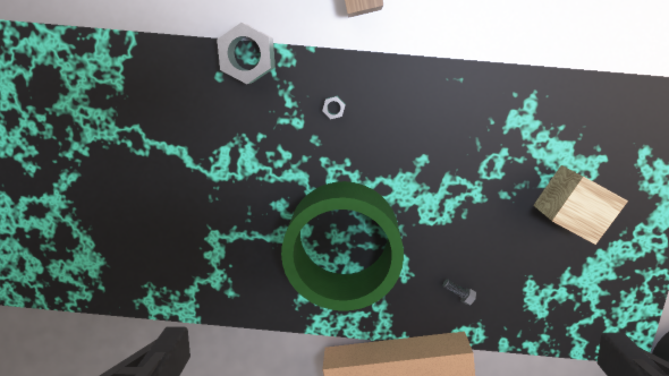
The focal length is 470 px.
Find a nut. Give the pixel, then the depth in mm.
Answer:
[333, 114], 375 mm

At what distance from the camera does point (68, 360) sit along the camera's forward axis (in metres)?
0.46

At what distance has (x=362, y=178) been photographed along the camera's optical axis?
396 mm

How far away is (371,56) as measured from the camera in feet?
1.21

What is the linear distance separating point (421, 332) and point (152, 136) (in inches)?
11.50

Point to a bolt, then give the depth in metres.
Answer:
(462, 292), 0.410 metres

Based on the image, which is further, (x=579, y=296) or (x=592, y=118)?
(x=579, y=296)

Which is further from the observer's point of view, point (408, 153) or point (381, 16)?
point (408, 153)

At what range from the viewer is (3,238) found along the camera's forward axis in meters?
0.43

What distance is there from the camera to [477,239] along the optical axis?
0.41 meters

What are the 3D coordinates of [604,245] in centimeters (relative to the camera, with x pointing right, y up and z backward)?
(23.1, -4.9, -40.2)

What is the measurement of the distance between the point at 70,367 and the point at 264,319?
20.2 centimetres

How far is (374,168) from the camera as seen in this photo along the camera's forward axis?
39.4cm

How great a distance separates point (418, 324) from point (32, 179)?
1.189 ft

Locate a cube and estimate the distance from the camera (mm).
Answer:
(579,204), 353 mm

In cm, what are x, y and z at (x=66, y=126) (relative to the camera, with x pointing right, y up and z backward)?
(-22.3, 5.1, -39.6)

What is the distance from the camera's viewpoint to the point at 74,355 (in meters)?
0.46

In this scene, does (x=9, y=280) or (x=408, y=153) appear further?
(x=9, y=280)

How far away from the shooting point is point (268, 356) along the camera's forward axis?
0.45m

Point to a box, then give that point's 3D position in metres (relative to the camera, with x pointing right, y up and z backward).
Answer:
(403, 366), at (0.059, -0.153, -0.404)

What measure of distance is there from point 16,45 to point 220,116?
0.17m
